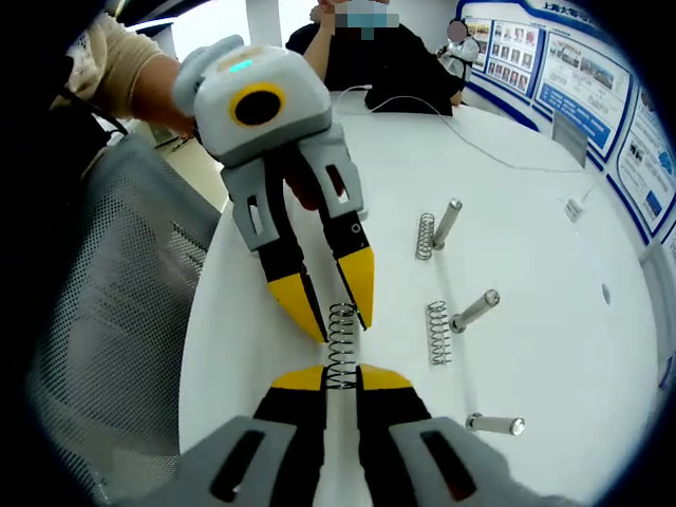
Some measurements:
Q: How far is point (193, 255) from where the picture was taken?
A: Looks like 23.2 cm.
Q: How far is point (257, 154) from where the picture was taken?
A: Looks like 12.5 cm.
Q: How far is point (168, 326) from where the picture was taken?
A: Looks like 17.6 cm.
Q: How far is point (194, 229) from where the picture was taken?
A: Looks like 22.5 cm.
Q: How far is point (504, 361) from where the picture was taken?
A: Looks like 14.5 cm.
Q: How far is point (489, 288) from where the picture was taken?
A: Looks like 18.4 cm.
